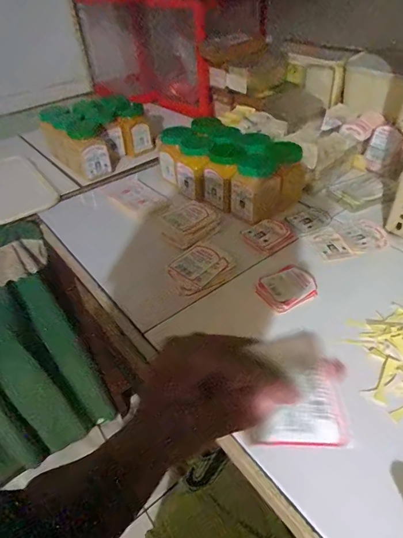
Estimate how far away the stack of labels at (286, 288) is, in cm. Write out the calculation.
Opposite edges: (261, 299), (311, 274)
Real size ≈ 8.0 cm
Size in the image = √((311 − 261)² + (299 − 274)²) = 56 px
Focal length ≈ 360 px
Depth = focal length × real size / size in the image = 360 × 8.0 / 56 = 51.4 cm
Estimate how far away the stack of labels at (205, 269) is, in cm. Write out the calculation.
Opposite edges: (176, 287), (226, 253)
Real size ≈ 9.3 cm
Size in the image = √((226 − 176)² + (287 − 253)²) = 60 px
Depth = focal length × real size / size in the image = 360 × 9.3 / 60 = 55.8 cm
